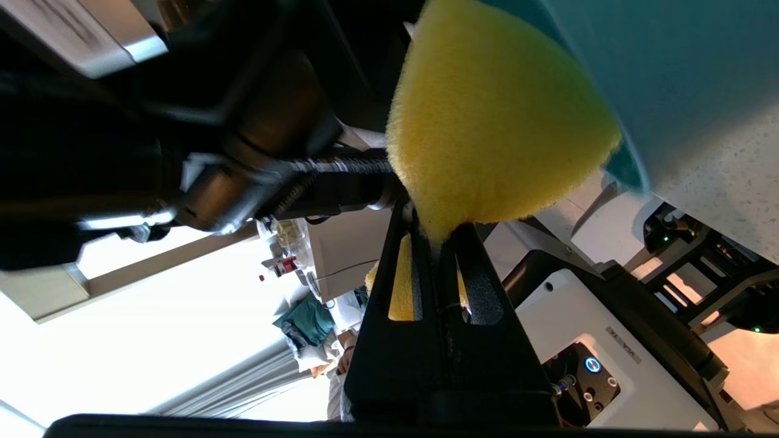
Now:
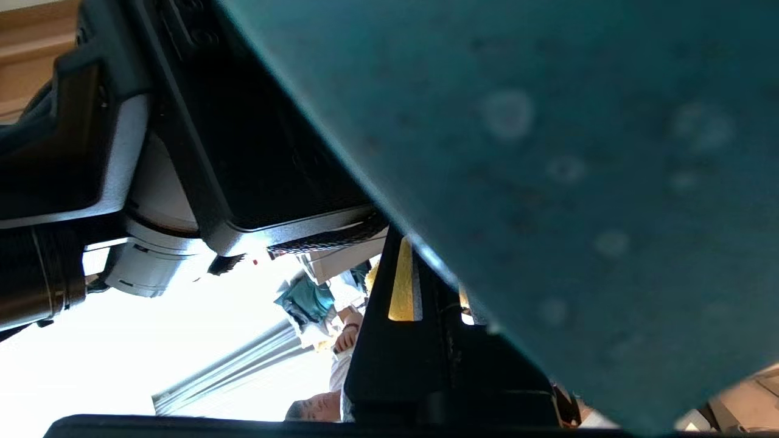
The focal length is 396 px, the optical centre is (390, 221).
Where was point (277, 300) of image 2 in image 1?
[276, 322]
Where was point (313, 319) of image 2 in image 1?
[312, 342]
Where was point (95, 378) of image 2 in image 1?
[86, 394]
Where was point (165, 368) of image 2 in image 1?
[158, 387]
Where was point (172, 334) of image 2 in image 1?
[168, 352]
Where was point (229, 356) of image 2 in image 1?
[224, 378]
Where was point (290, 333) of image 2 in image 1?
[287, 357]
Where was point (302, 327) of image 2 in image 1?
[300, 350]
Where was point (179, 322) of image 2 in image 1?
[176, 339]
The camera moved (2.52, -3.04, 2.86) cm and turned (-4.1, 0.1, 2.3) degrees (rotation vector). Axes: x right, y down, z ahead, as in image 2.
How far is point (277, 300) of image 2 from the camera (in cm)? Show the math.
Match in image 1: (276, 322)
Lens distortion: small
Corrected for the turn = (276, 322) rotated by (4.1, -0.1, -2.3) degrees = (281, 297)
Disparity in x = 281 - 277 = 4 px, too small to triangulate
Depth by eye ≈ 394.0 cm
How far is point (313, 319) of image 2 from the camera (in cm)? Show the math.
Match in image 1: (312, 342)
Lens distortion: small
Corrected for the turn = (312, 342) rotated by (4.1, -0.1, -2.3) degrees = (317, 315)
Disparity in x = 317 - 313 = 4 px, too small to triangulate
Depth by eye ≈ 399.3 cm
